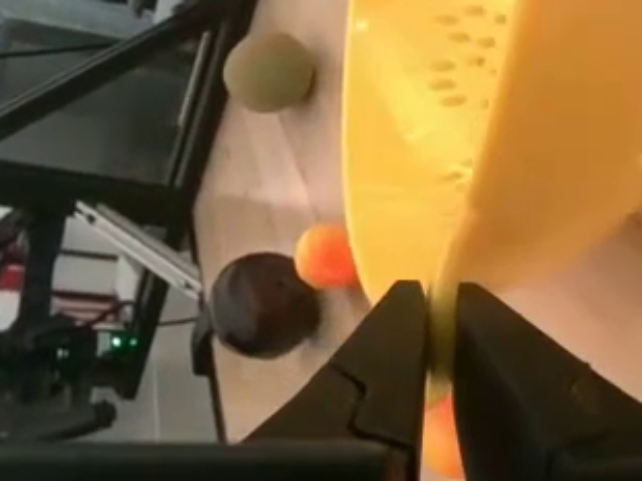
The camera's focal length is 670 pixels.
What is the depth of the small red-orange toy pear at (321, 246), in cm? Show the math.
Real size ≈ 3.1 cm
Edge pixels: (318, 224), (329, 287)
Apparent size = √((329 − 318)² + (287 − 224)²) = 64 px
Distance from the camera = focal length × real size ÷ apparent size = 670 × 3.1 ÷ 64 = 32.5 cm
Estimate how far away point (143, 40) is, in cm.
57.5
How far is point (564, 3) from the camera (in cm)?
9.3
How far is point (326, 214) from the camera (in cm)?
37.9
